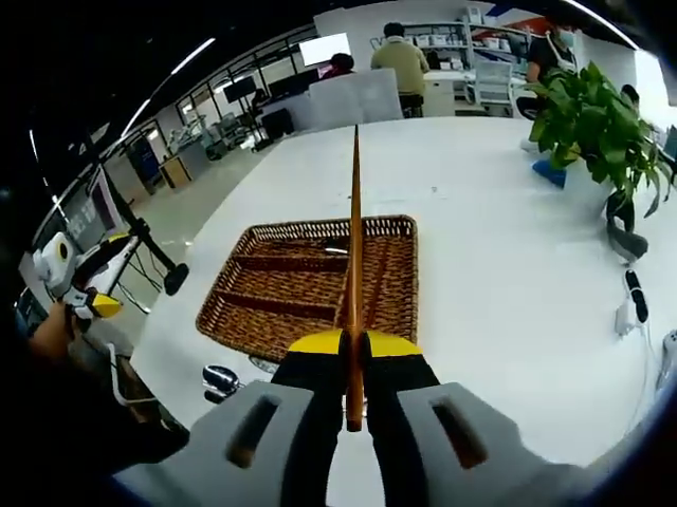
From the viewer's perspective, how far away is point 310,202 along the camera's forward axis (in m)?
0.565

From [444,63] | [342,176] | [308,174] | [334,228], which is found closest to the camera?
[334,228]

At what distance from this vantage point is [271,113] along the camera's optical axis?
3691mm

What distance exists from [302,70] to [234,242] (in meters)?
5.157

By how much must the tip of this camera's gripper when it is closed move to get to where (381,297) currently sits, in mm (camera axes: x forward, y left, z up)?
(198, -36, -37)

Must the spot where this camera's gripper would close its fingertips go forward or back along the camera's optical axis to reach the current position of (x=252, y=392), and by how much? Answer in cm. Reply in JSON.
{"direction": "back", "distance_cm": 7.5}

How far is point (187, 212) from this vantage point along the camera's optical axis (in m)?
2.694

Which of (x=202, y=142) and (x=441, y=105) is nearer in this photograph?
(x=441, y=105)

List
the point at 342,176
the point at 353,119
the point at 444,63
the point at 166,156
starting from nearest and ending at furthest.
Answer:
the point at 342,176, the point at 353,119, the point at 444,63, the point at 166,156

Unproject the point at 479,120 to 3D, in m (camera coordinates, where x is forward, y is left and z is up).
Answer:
(0.773, -0.574, 0.508)

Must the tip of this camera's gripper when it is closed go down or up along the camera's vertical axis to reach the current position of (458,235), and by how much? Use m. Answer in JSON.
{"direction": "up", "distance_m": 0.057}

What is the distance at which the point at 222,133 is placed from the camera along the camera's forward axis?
166.49 inches

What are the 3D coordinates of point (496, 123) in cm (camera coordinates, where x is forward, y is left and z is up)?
(74.1, -64.9, 50.0)

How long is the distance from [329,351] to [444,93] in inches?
115.93

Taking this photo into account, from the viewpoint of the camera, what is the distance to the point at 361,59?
3.406m

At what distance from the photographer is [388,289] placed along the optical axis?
13.08 inches

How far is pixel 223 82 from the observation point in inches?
149.83

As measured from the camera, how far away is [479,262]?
335 millimetres

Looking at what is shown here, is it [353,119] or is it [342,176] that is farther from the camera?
[353,119]

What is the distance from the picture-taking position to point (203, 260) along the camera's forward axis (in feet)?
1.659

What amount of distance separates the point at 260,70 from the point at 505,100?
16.300 feet

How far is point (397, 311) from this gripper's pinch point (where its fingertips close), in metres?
0.192

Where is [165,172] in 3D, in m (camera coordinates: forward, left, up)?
(3.534, 4.051, 1.387)

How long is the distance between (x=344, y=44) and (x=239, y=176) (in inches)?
95.74

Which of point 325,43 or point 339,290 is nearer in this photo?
point 339,290

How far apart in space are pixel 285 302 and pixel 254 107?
4.798 metres

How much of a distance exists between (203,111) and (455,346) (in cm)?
629.1
